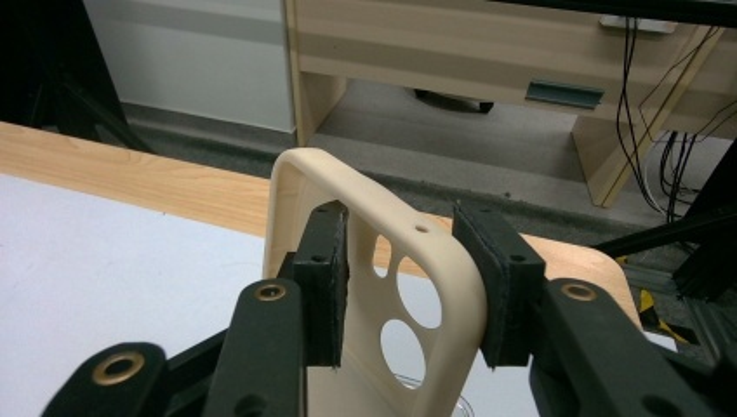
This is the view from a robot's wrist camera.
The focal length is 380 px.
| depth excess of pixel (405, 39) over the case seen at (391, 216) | 42.7 inches. |
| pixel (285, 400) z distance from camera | 1.9 inches. |
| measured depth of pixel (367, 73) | 50.9 inches. |
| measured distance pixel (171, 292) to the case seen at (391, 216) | 9.2 inches. |
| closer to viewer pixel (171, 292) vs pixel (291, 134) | Pixel (171, 292). |
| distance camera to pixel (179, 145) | 61.0 inches. |
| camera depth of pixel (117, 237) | 11.9 inches. |
